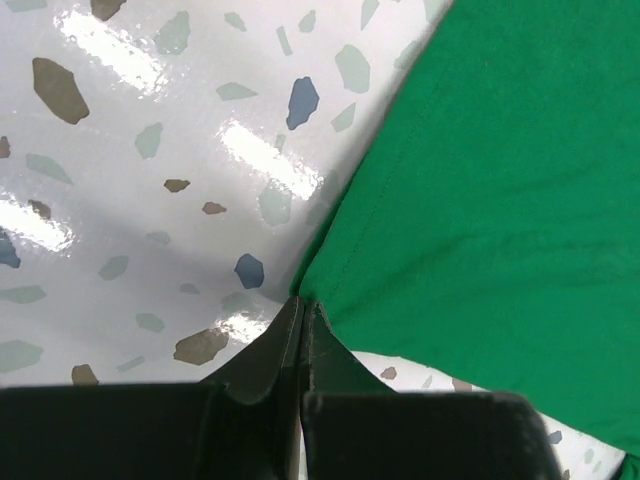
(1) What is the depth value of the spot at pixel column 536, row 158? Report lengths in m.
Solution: Estimated at 0.22 m.
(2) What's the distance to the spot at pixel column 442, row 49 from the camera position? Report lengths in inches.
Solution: Maybe 7 in.
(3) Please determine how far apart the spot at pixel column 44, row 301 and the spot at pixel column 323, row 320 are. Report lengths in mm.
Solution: roughly 102 mm
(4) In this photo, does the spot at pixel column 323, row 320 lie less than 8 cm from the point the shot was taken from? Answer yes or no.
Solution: No
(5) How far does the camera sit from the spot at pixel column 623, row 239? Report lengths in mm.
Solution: 263 mm.
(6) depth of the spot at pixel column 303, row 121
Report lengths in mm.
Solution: 162 mm.
